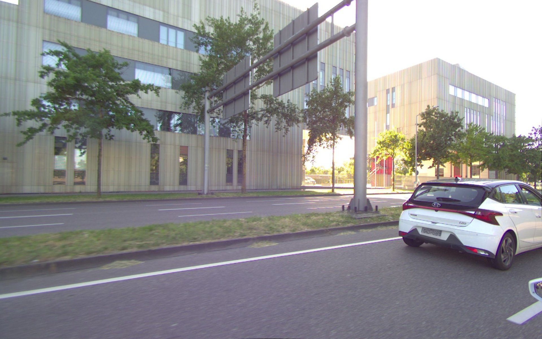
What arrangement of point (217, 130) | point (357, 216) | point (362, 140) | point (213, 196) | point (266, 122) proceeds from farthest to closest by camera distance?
point (217, 130) > point (266, 122) > point (213, 196) > point (362, 140) > point (357, 216)

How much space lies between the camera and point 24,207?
11804mm

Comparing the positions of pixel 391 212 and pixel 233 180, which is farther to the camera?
pixel 233 180

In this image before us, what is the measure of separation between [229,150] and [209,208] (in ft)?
58.8

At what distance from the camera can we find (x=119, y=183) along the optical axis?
78.4 ft

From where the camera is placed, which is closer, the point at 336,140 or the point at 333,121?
the point at 333,121

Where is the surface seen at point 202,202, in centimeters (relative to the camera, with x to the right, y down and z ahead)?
(-381, 160, 1497)

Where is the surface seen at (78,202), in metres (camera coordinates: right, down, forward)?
(-10.11, 1.57, 14.47)

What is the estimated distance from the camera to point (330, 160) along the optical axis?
28.2m

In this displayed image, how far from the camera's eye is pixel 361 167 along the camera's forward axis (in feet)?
28.2

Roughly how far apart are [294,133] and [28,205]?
26.1m

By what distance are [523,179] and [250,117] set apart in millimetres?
62979

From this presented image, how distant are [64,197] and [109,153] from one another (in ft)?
28.5

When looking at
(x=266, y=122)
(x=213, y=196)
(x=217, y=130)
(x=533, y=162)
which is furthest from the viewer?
(x=533, y=162)

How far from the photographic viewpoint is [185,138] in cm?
2692

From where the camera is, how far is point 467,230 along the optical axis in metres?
4.05

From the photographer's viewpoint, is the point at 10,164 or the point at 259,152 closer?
the point at 10,164

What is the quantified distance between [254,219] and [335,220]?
211 cm

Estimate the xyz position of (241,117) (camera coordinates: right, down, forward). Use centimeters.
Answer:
(-254, -415, 2236)

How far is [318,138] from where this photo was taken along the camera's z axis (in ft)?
95.6

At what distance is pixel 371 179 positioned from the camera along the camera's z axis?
41.8 metres

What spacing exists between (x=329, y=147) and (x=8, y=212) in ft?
85.9

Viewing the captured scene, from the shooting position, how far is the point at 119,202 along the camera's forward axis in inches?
594
